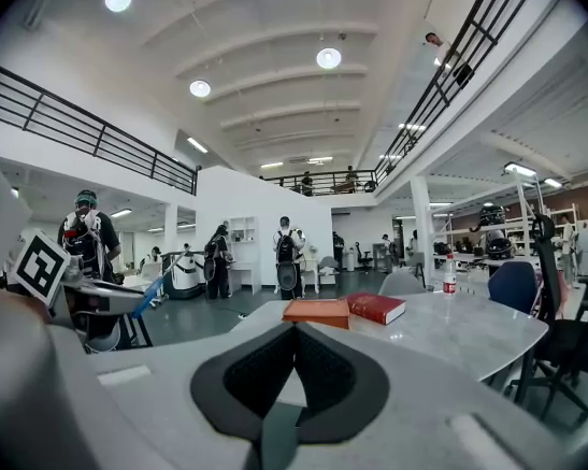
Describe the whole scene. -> This is a large, bright indoor workspace with a high white ceiling and an upper level behind railings. A pale table with a few objects on it stands in front, with chairs to its right. Several people stand further back, some wearing gear on their backs, and there are shelves on the right.
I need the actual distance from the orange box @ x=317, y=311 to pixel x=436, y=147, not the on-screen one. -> 3.09 metres
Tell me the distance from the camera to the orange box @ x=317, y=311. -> 0.57 metres
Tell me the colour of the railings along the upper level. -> The railings along the upper level are black.
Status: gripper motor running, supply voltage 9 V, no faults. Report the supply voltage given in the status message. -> The supply voltage is 9 V.
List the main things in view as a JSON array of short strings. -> ["table", "orange box-like object", "red book-like object", "bottle", "chairs", "people", "railings", "ceiling lights", "shelves", "black-and-white square marker", "gripper"]
